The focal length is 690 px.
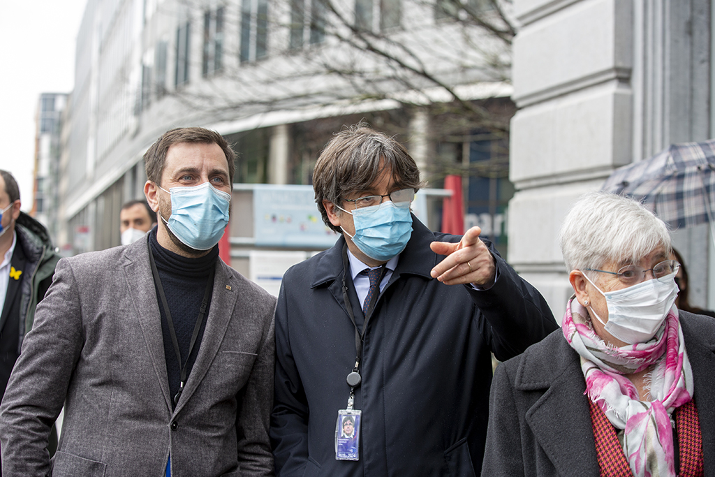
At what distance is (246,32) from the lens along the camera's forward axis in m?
9.51

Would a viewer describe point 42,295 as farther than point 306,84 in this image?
No

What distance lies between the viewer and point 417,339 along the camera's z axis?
2416 mm

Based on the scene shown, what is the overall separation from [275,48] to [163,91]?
1861mm

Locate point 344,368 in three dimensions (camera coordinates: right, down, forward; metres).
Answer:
(-0.05, 0.46, 2.44)

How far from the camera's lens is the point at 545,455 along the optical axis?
2.12 meters

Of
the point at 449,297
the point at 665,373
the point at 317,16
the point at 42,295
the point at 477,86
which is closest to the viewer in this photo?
the point at 665,373

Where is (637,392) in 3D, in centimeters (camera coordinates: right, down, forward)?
(85, 47, 209)

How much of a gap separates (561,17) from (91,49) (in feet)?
174

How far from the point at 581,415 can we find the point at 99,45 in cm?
5082

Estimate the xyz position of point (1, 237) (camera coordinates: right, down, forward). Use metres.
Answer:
(-1.88, -0.01, 3.62)

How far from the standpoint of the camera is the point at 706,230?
5000 millimetres

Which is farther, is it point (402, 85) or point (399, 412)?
point (402, 85)

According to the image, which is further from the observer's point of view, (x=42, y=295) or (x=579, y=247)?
(x=42, y=295)

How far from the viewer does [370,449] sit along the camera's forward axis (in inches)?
90.8

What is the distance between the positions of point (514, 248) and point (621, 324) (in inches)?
169

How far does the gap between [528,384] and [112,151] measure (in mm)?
38734

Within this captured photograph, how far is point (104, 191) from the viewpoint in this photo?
40.9m

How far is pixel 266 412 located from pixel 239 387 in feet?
0.57

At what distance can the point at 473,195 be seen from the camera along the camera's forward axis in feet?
54.7

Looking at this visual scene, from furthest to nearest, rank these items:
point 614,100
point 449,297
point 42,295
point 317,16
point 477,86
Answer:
1. point 477,86
2. point 317,16
3. point 614,100
4. point 42,295
5. point 449,297

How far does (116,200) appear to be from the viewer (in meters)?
36.5

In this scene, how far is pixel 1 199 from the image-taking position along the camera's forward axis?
360cm
